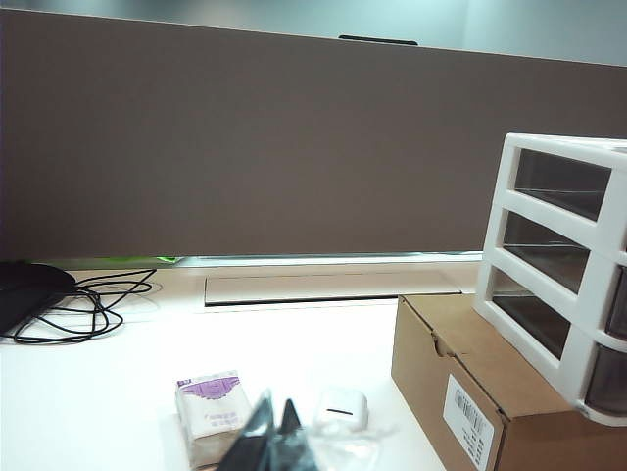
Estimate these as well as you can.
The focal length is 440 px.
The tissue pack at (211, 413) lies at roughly 345 mm from the camera.
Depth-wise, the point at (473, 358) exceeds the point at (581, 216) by 47 mm.
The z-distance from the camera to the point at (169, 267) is 692 mm.
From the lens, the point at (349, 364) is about 474 mm away.
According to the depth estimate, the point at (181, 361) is 463 mm from the camera.
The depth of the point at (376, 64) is 625 mm.
